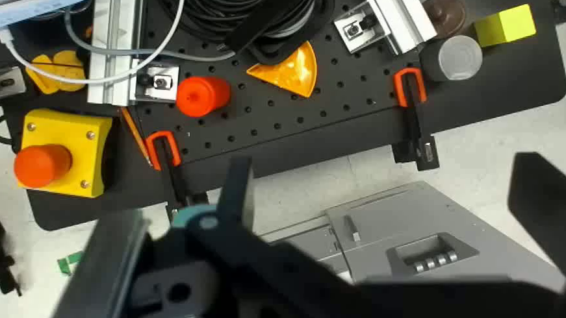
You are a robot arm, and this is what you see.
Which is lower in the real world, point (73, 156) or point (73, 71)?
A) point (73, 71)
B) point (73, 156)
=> A
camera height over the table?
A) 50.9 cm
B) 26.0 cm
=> A
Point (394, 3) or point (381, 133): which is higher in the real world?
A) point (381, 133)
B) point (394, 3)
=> B
